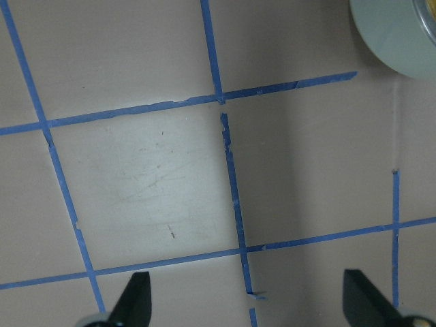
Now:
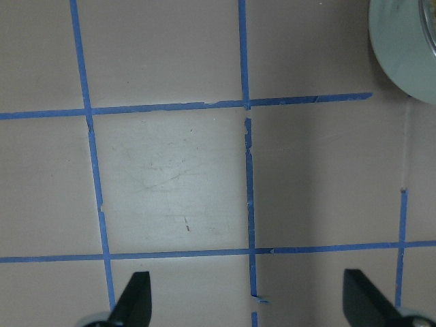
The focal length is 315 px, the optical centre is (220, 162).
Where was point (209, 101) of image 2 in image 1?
[178, 99]
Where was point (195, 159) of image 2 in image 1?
[171, 164]
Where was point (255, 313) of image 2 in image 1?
[252, 310]
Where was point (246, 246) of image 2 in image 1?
[237, 246]
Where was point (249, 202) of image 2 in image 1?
[235, 201]
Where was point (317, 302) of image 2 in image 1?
[314, 292]
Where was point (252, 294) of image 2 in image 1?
[248, 292]
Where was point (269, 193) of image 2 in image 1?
[255, 190]
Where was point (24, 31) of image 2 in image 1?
out of view
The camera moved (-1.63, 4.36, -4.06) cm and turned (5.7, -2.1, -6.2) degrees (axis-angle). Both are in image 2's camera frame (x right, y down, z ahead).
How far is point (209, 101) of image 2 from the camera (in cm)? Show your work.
In image 1: (178, 99)
Lens distortion: small
With the camera's turn undone = (178, 99) rotated by (-5.7, 2.1, 6.2) degrees = (195, 128)
Shift in y = 128 - 101 = 27 px
Pixels from centre = 128 - 162 = -34 px
Depth = (focal length * move down - pixels from centre * move ahead) / shift = (315 * 4.36 - (-34) * (-4.06)) / 27 = (1373.4 - 138.04) / 27 = 1235.36 / 27 = 45.8 cm
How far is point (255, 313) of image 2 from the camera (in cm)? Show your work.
In image 1: (252, 310)
Lens distortion: small
With the camera's turn undone = (252, 310) rotated by (-5.7, 2.1, 6.2) degrees = (247, 354)
Shift in y = 354 - 313 = 41 px
Pixels from centre = 354 - 162 = 192 px
Depth = (focal length * move down - pixels from centre * move ahead) / shift = (315 * 4.36 - 192 * (-4.06)) / 41 = (1373.4 - (-779.52)) / 41 = 2152.92 / 41 = 52.5 cm
